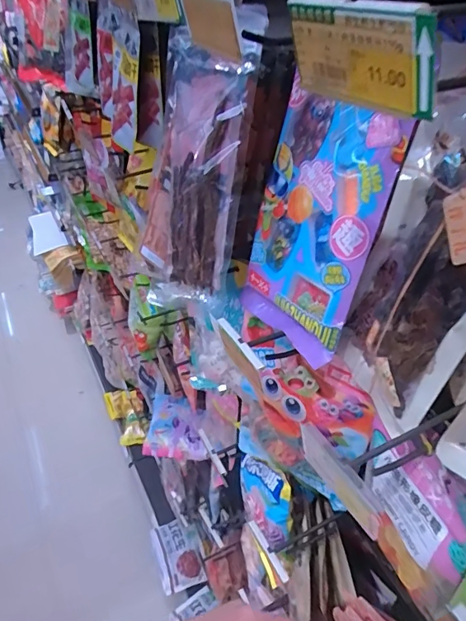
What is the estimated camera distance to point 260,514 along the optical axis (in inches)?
28.76

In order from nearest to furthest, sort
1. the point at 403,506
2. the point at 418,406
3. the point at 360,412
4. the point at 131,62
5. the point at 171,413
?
1. the point at 418,406
2. the point at 403,506
3. the point at 360,412
4. the point at 131,62
5. the point at 171,413

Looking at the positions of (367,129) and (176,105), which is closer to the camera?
(367,129)

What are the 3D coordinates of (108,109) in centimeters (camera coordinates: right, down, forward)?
(-20.1, -32.5, 74.8)

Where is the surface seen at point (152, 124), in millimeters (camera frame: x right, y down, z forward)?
(-111, -258, 645)

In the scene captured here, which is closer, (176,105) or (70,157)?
(176,105)

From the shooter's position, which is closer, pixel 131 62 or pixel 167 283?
pixel 167 283

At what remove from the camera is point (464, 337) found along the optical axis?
1.083ft

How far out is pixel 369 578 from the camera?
83.2 cm

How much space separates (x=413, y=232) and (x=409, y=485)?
228 mm

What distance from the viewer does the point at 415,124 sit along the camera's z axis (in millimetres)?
349

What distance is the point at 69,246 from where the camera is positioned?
193.5 centimetres

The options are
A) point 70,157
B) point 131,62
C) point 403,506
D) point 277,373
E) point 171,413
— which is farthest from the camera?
point 70,157

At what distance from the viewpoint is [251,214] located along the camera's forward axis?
556 mm

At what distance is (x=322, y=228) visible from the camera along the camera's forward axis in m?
0.419

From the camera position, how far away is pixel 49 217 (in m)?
2.104

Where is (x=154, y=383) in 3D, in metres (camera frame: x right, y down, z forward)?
(-0.212, 0.196, 1.266)

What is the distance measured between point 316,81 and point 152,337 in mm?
858

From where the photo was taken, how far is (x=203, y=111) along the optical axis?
1.480ft

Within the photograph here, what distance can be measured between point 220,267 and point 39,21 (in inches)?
38.43

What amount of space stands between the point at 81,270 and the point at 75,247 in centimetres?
13.3

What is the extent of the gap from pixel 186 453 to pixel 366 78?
33.40 inches

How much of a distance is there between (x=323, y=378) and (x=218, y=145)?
258 millimetres
